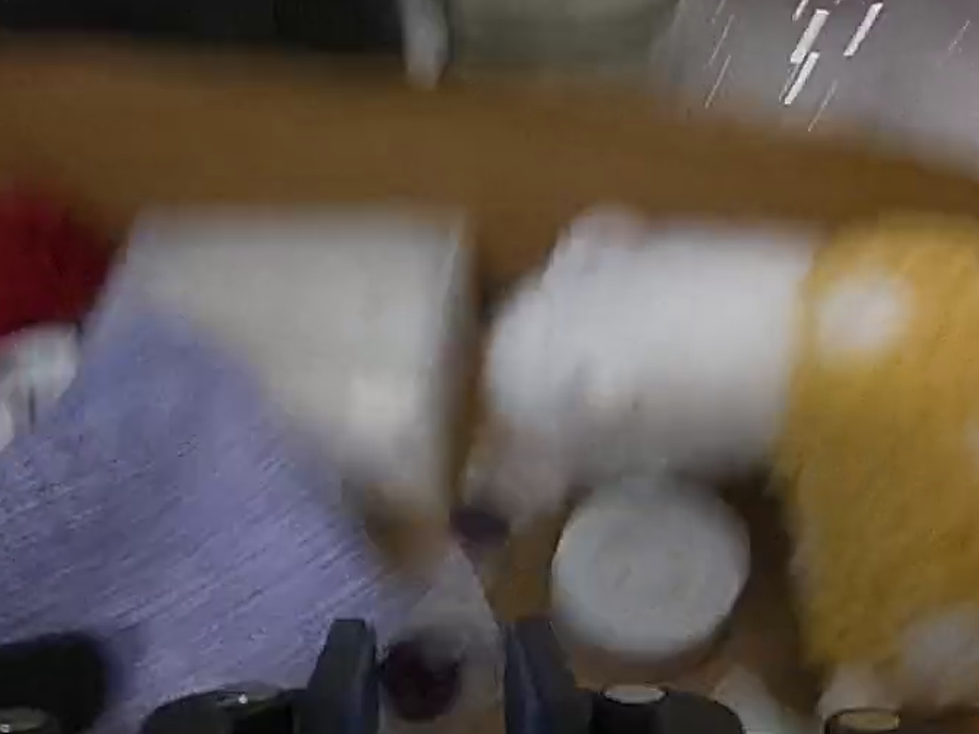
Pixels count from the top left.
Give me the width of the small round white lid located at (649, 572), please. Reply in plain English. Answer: The real-world width of the small round white lid located at (649, 572) is close to 3.8 centimeters.
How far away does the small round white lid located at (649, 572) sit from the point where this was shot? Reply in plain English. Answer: The small round white lid located at (649, 572) has a depth from the camera of 20.9 centimeters.
